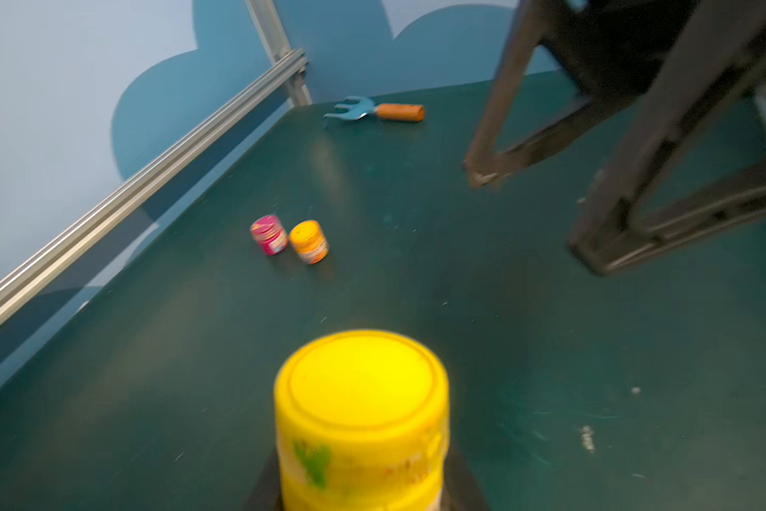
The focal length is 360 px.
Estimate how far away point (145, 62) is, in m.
0.52
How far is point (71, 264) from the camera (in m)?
0.43
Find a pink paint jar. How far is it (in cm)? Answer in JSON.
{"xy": [269, 234], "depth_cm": 40.3}
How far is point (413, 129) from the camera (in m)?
0.53
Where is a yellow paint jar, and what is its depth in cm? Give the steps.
Pixel: (308, 240)
Edge pixels: (299, 223), (318, 261)
Size in the image = √((318 − 299)² + (261 − 223)²) = 42 px
True size ≈ 4.3 cm
Depth = focal length × true size ÷ size in the image = 360 × 4.3 ÷ 42 = 36.9 cm
